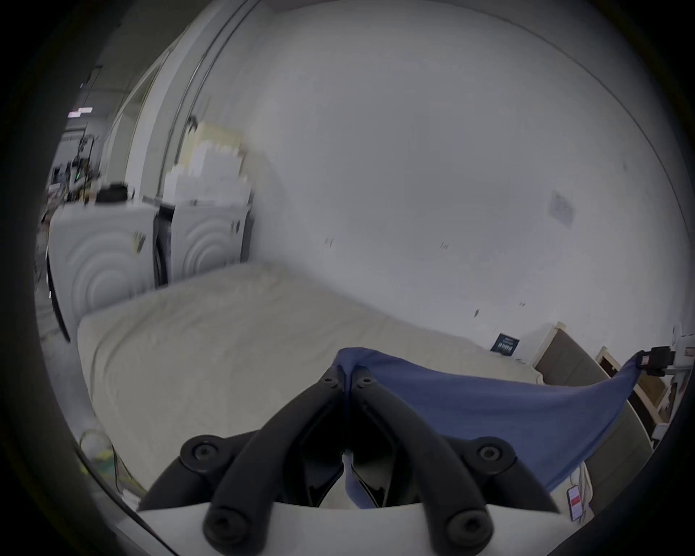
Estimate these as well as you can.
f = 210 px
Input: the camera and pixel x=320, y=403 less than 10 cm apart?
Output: Yep
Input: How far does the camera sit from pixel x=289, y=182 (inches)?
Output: That's 47.8 in.
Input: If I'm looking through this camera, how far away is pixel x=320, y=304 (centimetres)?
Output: That's 100.6 cm.
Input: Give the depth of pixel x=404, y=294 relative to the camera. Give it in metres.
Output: Estimated at 1.146 m.
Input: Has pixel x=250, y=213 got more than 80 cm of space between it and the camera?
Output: Yep
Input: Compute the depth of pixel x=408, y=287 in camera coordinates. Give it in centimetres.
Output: About 113.2 cm from the camera.
